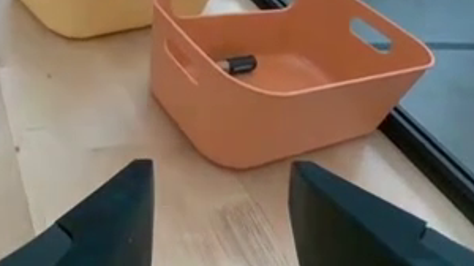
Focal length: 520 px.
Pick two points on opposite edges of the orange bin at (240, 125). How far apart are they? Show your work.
Actual size ≈ 21.1 cm
Edge pixels: (152, 84), (431, 63)
Size in pixels = √((431 - 152)² + (84 - 63)²) = 280 px
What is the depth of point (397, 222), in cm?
7.6
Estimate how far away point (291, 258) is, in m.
0.31
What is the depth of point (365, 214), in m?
0.08
